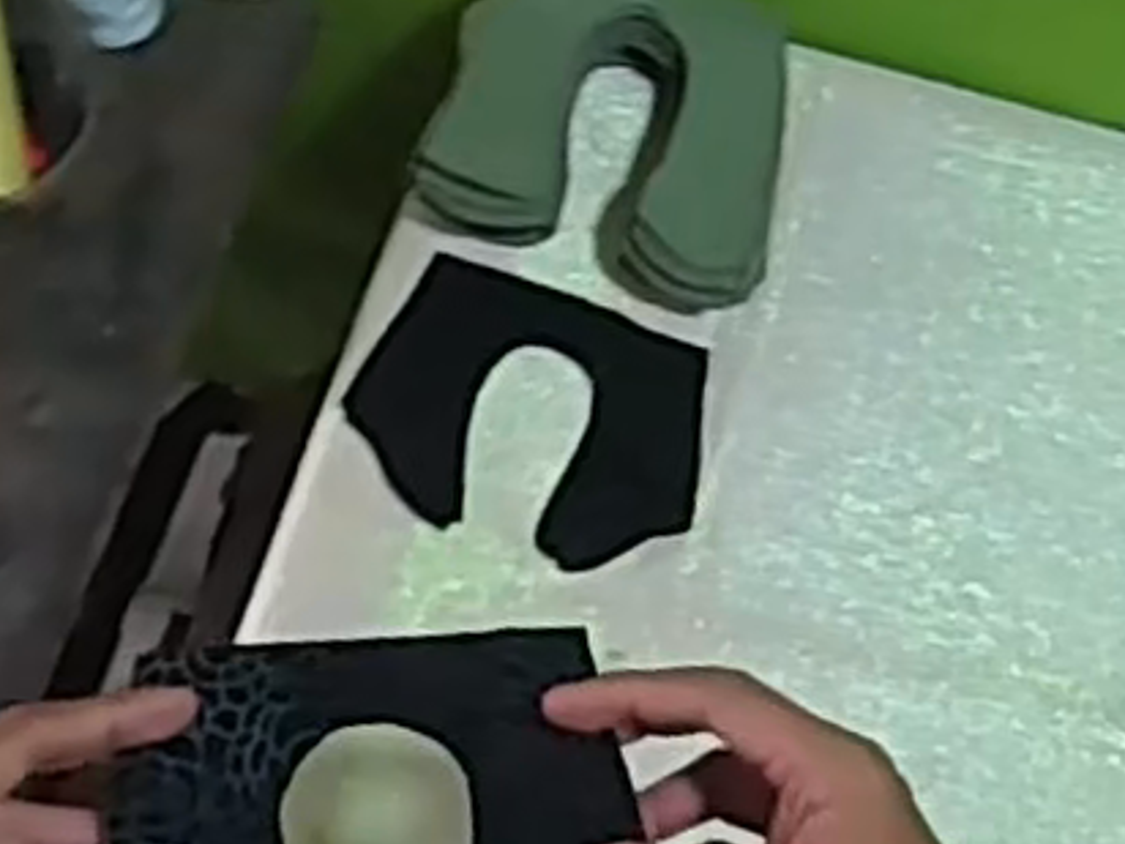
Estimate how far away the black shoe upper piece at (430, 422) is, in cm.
83.5
